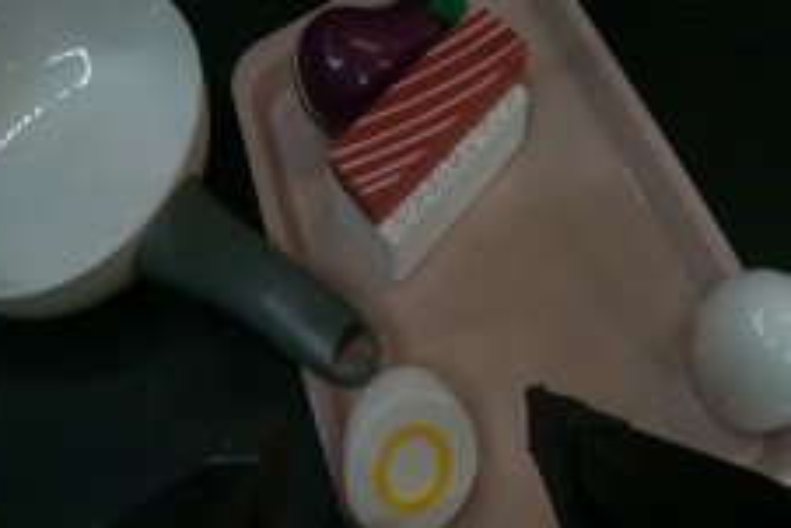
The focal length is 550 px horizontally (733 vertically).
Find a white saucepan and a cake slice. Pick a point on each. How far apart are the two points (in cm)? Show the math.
White saucepan: at (75, 134), depth ≈ 22.6 cm
Cake slice: at (425, 106), depth ≈ 19.0 cm
Offset across the image ≈ 14.4 cm
Depth offset = 22.6 − 19.0 = 3.6 cm
Distance = √(offset across the image² + depth offset²) = √(14.4² + 3.6²) = 14.8 cm
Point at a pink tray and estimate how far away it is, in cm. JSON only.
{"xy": [617, 257], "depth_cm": 19.8}
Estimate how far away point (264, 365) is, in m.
0.193
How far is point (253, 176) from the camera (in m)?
0.211
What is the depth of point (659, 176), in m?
0.198
